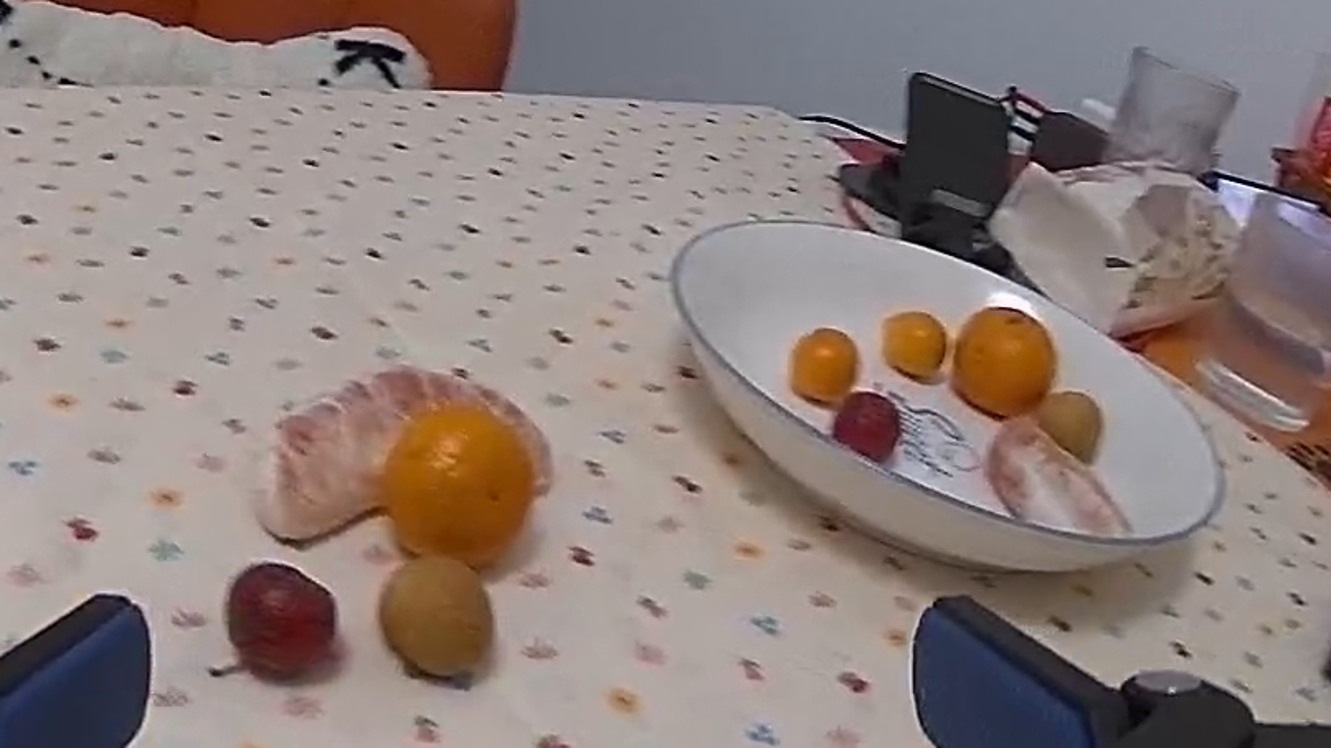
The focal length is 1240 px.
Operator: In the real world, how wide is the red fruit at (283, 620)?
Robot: 2.3 cm
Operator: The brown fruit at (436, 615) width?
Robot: 2.5 cm
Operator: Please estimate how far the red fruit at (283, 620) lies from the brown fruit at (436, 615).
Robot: 3.4 cm
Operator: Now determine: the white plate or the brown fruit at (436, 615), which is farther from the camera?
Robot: the white plate
